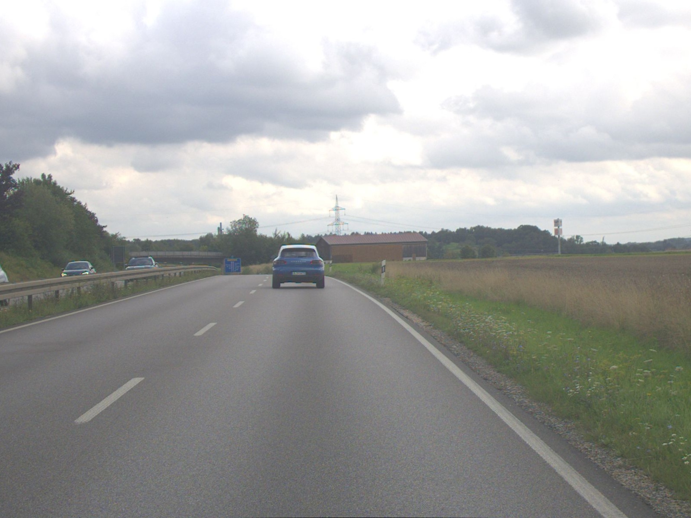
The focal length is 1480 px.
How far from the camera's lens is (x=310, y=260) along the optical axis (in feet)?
174

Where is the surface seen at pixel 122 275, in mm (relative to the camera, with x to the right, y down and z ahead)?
(-7221, 520, 47988)

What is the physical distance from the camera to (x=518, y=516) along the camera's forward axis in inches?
323

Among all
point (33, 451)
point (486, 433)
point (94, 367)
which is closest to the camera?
point (33, 451)

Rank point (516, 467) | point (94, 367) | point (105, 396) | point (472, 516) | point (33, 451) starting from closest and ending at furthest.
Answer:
point (472, 516) → point (516, 467) → point (33, 451) → point (105, 396) → point (94, 367)

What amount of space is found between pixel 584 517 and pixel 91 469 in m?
3.52

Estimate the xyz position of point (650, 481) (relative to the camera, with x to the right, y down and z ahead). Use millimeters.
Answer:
(1986, 1441, 9627)

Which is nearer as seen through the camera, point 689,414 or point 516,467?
point 516,467

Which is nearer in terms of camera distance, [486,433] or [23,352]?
[486,433]

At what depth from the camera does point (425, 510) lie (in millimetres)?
8437

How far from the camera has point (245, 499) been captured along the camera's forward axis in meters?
8.81

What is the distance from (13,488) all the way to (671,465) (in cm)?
426

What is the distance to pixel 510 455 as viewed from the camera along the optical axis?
10.6 m

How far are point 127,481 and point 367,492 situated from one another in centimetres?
155

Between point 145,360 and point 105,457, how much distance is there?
28.9ft

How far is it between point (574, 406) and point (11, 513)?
21.1 feet

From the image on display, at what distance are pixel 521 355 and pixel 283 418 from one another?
597cm

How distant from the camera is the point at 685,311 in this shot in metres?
22.2

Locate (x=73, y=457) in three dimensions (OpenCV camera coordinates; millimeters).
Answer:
(-1927, 1399, 10496)

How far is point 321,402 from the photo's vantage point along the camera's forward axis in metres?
14.1

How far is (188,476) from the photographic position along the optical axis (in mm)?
9662

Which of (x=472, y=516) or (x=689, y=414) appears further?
(x=689, y=414)

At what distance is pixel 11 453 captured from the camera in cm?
1070
